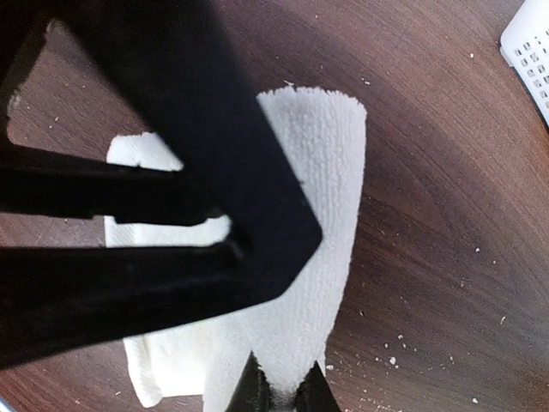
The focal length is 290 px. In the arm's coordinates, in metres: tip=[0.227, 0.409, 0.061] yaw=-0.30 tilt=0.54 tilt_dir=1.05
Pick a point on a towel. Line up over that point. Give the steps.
Towel: pixel (199, 358)
Going straight down, the gripper lands at: (283, 360)
Gap right in the image: about -0.035 m
Gap up in the image: about -0.013 m
Image right, in the arm's axes = (cos(yaw), sin(yaw)) = (cos(-0.30), sin(-0.30)) = (0.955, -0.296)
Image up, in the arm's axes = (-sin(yaw), cos(yaw)) = (0.296, 0.955)
Move = gap right * image right + gap up * image up = -0.035 * (0.955, -0.296) + (-0.013) * (0.296, 0.955) = (-0.037, -0.002) m
Goal = tip + move = (0.227, 0.409) + (-0.037, -0.002) = (0.190, 0.407) m
Distance to move = sqrt((-0.037)^2 + (-0.002)^2) = 0.037 m
Already lined up (within 0.02 m)? 0.037 >= 0.02, so no
